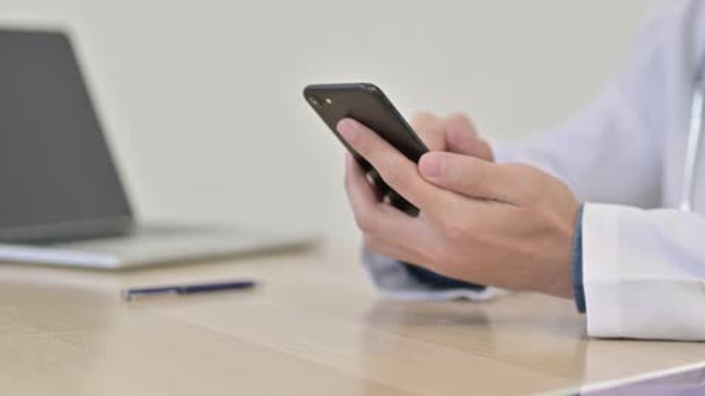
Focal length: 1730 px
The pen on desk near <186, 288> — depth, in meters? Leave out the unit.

1.636

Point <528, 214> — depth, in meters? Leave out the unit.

1.430

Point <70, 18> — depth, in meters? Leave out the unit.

2.380

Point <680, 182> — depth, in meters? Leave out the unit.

1.883

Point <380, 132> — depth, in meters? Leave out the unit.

1.457

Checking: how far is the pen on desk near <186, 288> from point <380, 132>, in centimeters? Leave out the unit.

29.8

